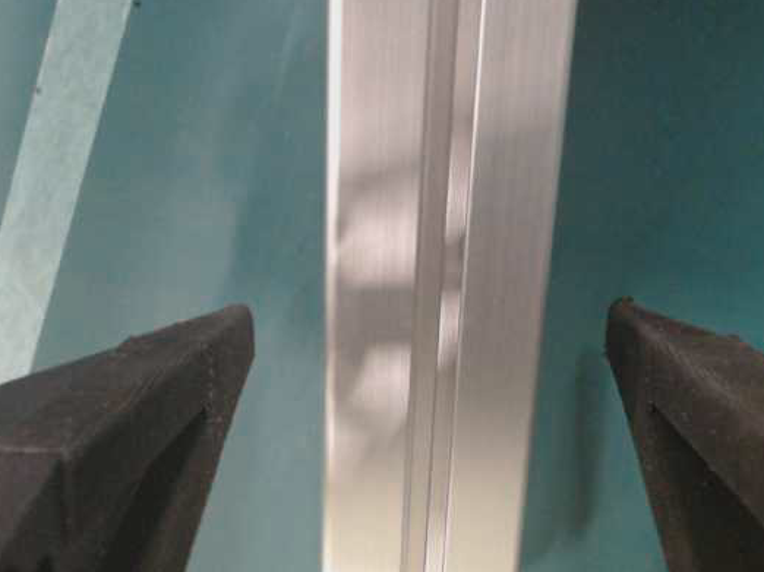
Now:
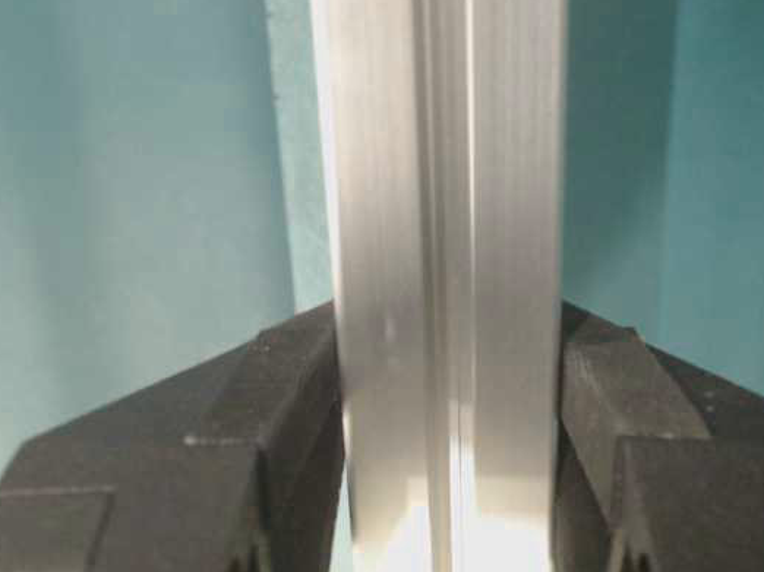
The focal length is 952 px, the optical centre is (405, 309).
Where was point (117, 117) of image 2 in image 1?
out of view
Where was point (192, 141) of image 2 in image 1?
out of view
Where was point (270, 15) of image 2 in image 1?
out of view
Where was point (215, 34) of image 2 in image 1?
out of view
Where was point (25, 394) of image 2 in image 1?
out of view
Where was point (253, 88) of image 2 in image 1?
[6, 66]
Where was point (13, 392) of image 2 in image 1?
out of view
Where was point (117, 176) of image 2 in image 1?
out of view
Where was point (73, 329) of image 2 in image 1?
out of view
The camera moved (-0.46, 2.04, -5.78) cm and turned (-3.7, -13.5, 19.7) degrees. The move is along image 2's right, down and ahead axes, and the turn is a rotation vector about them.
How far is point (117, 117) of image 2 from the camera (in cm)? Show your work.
Same point in image 1: out of view, so can't triangulate
Depth ~ 23.8 cm
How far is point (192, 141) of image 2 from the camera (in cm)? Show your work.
Same point in image 1: out of view, so can't triangulate
Depth ~ 24.0 cm
